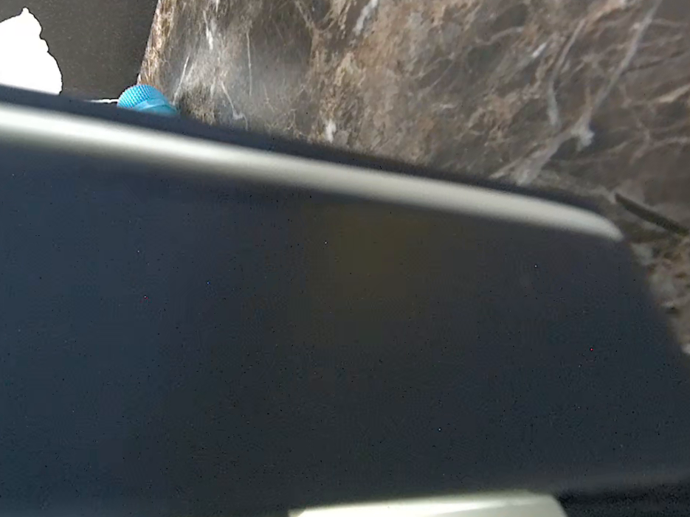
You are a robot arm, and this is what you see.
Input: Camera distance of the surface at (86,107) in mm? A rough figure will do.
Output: 59 mm
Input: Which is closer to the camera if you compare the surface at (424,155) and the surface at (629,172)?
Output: The surface at (629,172)
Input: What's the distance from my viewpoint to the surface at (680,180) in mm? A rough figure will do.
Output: 131 mm
